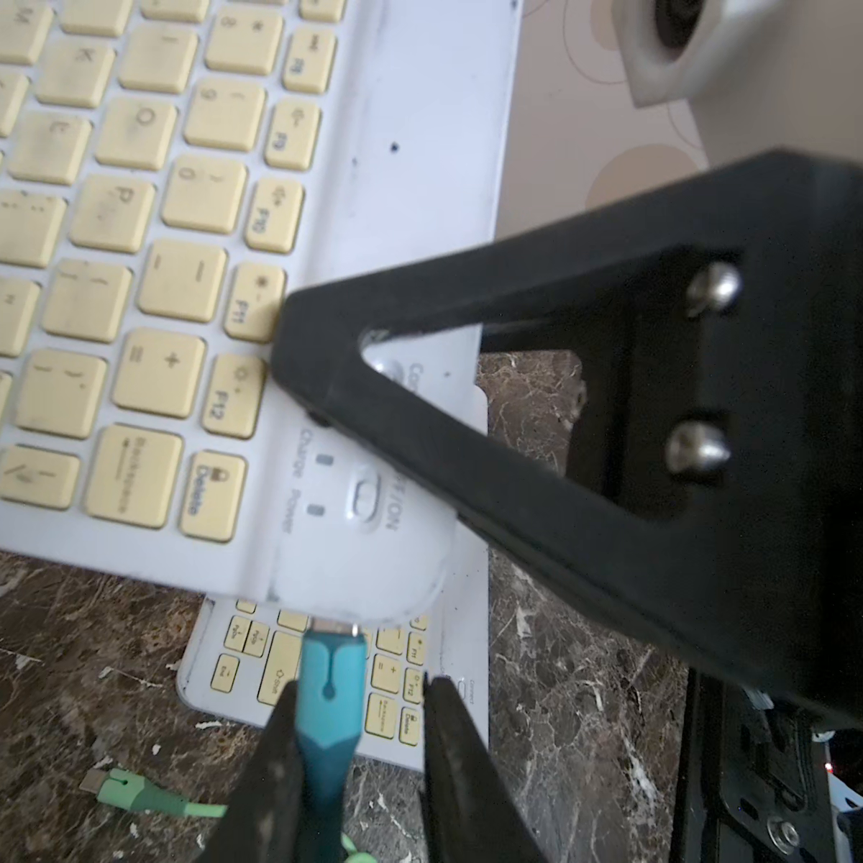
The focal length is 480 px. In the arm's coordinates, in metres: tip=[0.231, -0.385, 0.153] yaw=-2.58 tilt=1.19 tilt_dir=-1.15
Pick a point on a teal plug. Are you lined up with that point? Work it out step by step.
Teal plug: at (333, 688)
Where the gripper would land if it went straight down: (251, 788)
Error right in the image ≈ -0.012 m (measured parallel to the ground, though from here the point appears right of the landing spot)
Error up in the image ≈ -0.003 m
Image right, in the arm's axes = (cos(yaw), sin(yaw)) = (cos(-2.58), sin(-2.58)) = (-0.846, -0.533)
Image up, in the arm's axes = (-sin(yaw), cos(yaw)) = (0.533, -0.846)
Move = error right × image right + error up × image up = -0.012 × (-0.846, -0.533) + (-0.003) × (0.533, -0.846) = (0.009, 0.009) m
Target = tip + move = (0.231, -0.385) + (0.009, 0.009) = (0.240, -0.376) m
Distance to move = √(0.009² + 0.009²) = 0.013 m
Lined up (within 0.02 m)? 0.013 < 0.02, so yes
